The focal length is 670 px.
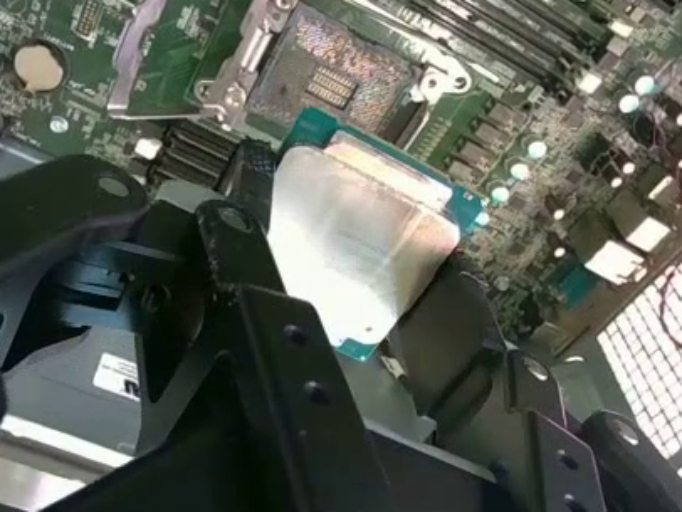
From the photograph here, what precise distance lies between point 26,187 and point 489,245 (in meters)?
0.272

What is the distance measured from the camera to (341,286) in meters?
0.150

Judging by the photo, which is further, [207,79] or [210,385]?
[207,79]

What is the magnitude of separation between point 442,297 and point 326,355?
0.065 m

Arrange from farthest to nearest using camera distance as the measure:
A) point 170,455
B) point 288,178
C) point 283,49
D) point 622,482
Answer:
point 283,49 → point 288,178 → point 622,482 → point 170,455

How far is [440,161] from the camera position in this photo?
0.309 meters

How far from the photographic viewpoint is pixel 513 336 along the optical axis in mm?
366

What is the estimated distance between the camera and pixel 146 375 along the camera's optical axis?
10.3cm

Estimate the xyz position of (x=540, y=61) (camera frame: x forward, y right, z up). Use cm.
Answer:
(28.2, 8.2, 8.1)

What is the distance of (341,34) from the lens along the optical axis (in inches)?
10.68

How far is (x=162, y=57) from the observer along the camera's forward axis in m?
0.278

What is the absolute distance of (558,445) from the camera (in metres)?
0.096

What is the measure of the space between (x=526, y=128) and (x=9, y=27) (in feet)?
0.739

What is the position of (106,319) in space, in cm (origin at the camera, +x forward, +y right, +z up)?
(10.1, -3.6, -1.0)

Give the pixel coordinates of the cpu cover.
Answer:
(140, 36)

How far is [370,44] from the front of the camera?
10.81 inches

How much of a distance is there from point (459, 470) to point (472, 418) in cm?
2.6

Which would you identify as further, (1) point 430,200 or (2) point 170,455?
(1) point 430,200
